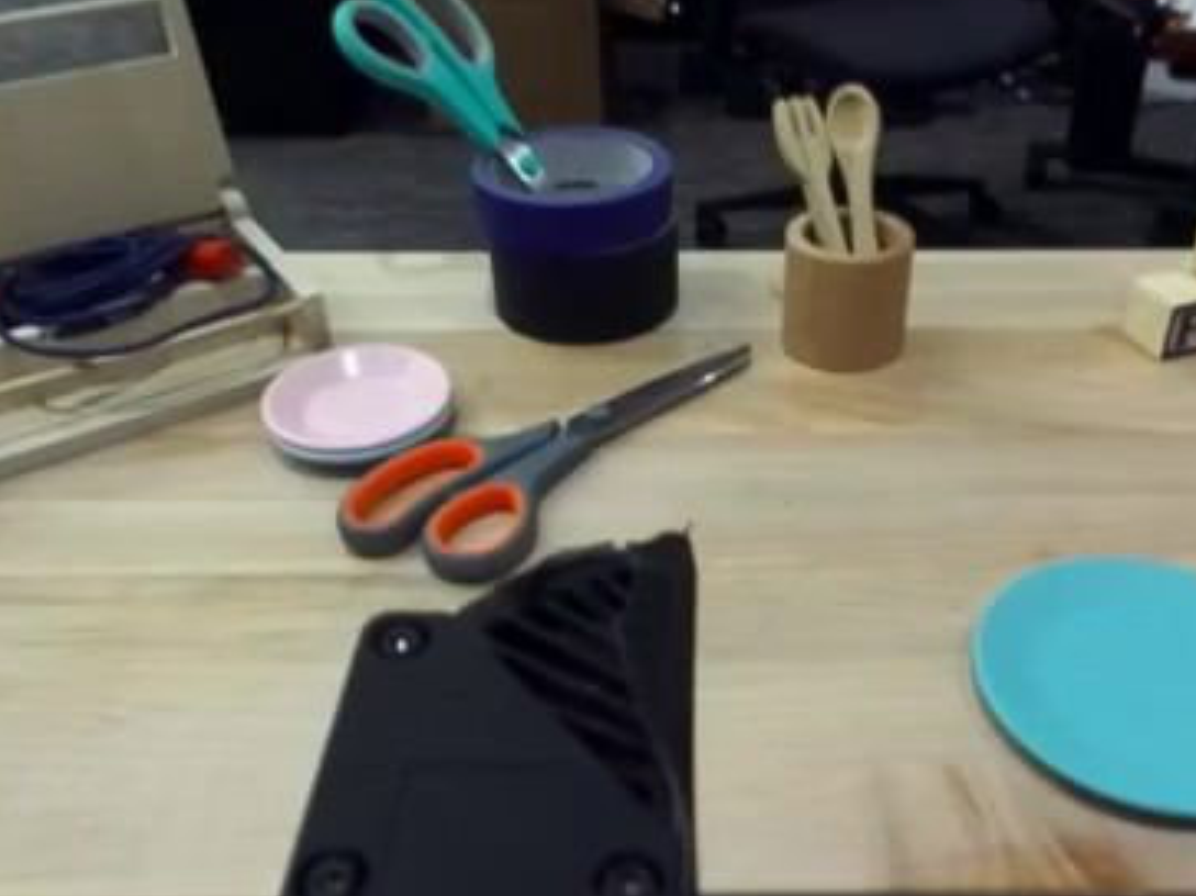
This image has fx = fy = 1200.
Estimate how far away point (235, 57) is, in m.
3.08
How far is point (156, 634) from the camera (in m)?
0.42
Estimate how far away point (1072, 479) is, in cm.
49.3
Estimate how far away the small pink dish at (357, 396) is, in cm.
50.5
